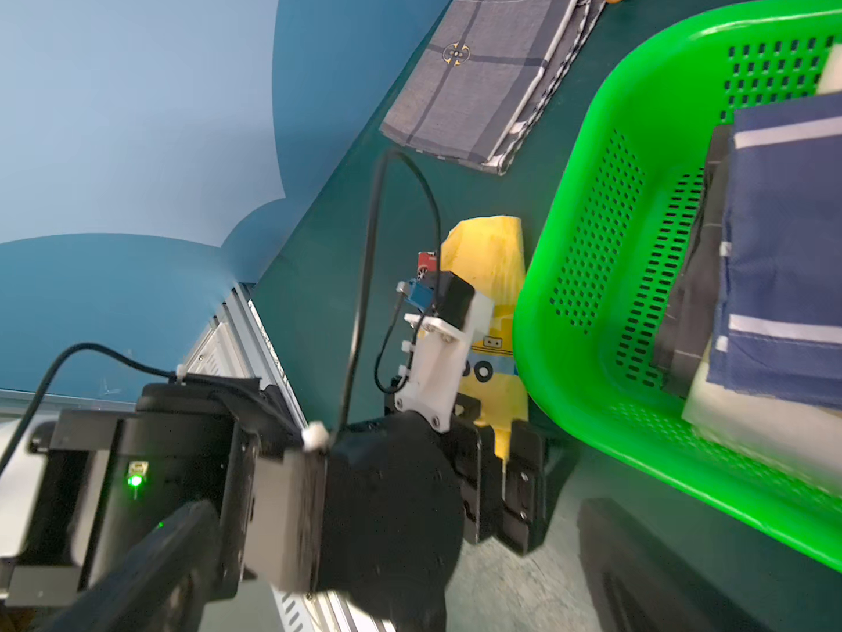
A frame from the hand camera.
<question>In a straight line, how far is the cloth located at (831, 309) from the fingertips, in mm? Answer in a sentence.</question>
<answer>The straight-line distance between the gripper tips and the cloth located at (831, 309) is 265 millimeters.</answer>
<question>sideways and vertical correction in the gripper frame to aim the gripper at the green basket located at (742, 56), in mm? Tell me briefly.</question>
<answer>Move 224 millimeters right and 114 millimeters up.</answer>
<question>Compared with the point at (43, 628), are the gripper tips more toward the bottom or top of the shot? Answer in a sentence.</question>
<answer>The gripper tips are closer to the top edge than the point at (43, 628).</answer>
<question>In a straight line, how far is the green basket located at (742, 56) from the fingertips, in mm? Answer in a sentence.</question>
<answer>The straight-line distance between the gripper tips and the green basket located at (742, 56) is 339 millimeters.</answer>
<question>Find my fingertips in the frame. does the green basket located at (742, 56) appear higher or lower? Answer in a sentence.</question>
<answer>The green basket located at (742, 56) is higher in the frame.</answer>
